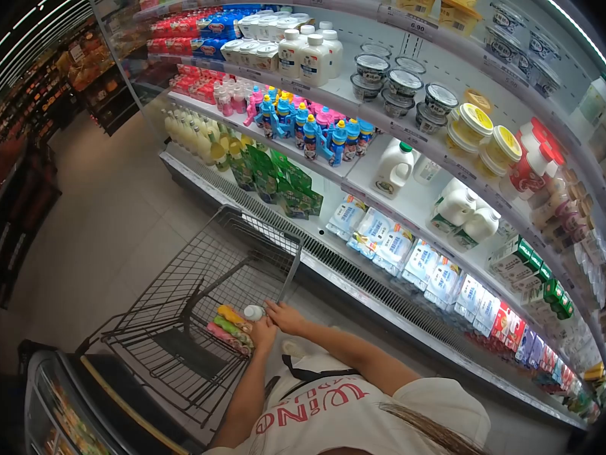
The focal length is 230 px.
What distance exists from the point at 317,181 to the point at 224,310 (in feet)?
2.58

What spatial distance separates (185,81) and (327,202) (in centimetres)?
105.1

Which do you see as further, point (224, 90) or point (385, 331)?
point (385, 331)

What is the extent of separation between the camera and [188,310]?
995 mm

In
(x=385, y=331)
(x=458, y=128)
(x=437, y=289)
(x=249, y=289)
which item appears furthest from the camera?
(x=385, y=331)

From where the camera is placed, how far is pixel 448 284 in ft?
2.71

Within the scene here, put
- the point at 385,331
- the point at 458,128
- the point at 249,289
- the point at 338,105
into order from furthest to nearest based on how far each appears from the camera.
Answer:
the point at 385,331 > the point at 249,289 > the point at 338,105 > the point at 458,128

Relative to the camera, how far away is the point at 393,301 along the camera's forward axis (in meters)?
0.99

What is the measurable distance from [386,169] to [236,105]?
2.374 feet

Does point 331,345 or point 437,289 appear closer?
point 331,345

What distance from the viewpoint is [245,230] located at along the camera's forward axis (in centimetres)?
103.9

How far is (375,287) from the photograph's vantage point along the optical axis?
40.31 inches

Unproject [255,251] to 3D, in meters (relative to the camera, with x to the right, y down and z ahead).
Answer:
(-0.228, 0.116, 1.099)

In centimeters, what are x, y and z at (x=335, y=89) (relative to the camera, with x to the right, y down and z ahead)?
(9.2, -37.9, 55.7)

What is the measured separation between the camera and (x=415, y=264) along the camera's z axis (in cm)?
86.7

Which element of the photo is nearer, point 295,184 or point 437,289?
point 437,289

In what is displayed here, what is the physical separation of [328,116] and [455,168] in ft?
1.47

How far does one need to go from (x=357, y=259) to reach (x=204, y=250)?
67.6 centimetres

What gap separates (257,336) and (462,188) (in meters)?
0.73

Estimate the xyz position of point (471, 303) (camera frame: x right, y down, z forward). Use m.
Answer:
(0.688, 0.306, 0.727)

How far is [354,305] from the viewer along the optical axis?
1237 mm

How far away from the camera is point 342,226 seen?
41.78 inches

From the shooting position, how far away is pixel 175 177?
1555mm
